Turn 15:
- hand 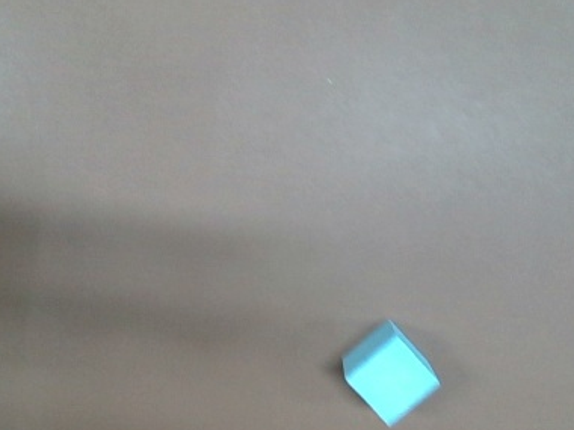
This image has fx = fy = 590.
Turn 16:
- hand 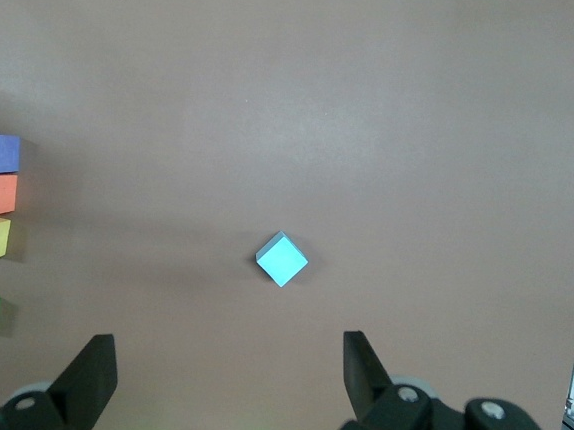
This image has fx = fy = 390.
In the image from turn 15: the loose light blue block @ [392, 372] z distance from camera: 514 mm
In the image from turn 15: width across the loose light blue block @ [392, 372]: 65 mm
